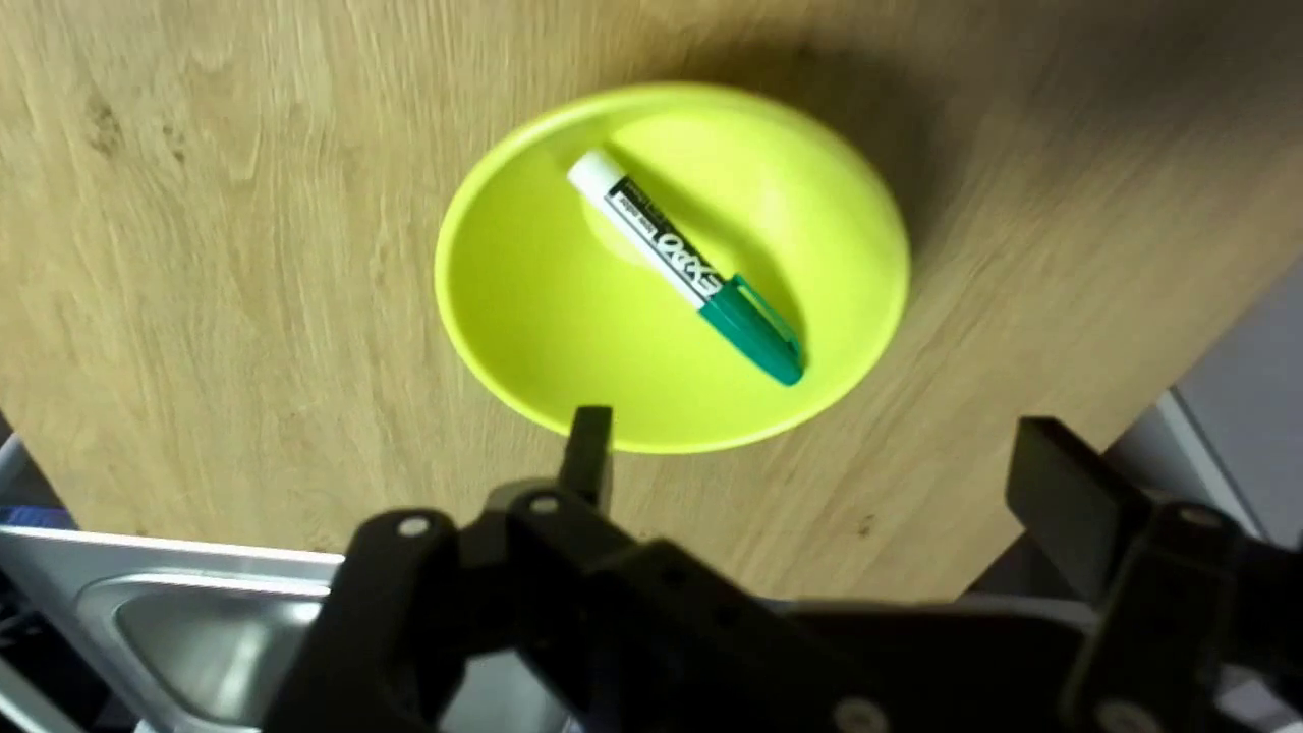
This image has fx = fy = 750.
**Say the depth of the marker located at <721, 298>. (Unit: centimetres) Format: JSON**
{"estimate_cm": 31.2}

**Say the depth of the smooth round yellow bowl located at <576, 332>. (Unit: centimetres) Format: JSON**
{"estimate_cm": 32.7}

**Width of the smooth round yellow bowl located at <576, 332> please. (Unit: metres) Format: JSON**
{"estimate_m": 0.164}

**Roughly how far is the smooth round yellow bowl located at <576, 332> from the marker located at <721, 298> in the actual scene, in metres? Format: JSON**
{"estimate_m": 0.065}

